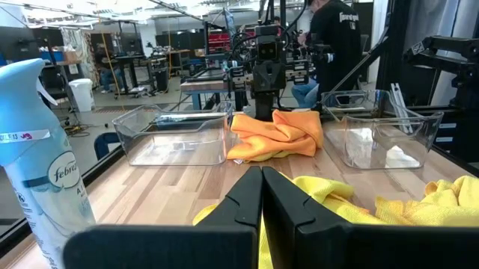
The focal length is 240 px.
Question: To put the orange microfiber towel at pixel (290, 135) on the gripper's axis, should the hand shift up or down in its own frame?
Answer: It's down.

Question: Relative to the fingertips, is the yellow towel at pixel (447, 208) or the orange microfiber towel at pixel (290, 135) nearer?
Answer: That would be the yellow towel.

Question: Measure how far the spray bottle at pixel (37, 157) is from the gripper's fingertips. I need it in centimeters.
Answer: 24.7 cm from the fingertips.

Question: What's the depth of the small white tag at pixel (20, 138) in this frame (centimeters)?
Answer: That's 22.7 cm.

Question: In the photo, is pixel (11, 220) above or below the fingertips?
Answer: Pixel (11, 220) appears below the fingertips in the photo.

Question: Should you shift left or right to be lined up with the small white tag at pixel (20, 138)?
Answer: Left, I think.

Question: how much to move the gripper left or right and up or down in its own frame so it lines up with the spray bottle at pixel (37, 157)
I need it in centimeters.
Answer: Move the gripper 21.2 cm left and 4.5 cm down.

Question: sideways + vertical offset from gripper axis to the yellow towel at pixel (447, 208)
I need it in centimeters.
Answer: The sideways and vertical offset from the gripper's axis to the yellow towel at pixel (447, 208) is 22.7 cm right and 11.6 cm down.

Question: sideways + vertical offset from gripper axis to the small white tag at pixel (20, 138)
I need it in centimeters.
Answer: Move 22.0 cm left and 2.4 cm down.

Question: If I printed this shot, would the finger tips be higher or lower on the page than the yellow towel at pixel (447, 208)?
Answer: In the shot, the finger tips appear higher than the yellow towel at pixel (447, 208).

